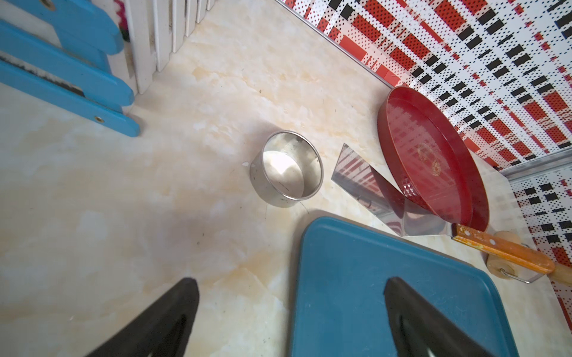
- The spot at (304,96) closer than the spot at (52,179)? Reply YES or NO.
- NO.
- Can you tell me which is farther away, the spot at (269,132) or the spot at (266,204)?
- The spot at (269,132).
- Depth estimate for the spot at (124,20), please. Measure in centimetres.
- 13.1 centimeters.
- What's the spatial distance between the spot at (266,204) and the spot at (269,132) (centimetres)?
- 8.4 centimeters.
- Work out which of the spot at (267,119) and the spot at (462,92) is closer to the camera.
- The spot at (267,119).
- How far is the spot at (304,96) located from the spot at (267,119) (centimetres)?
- 8.4 centimeters.
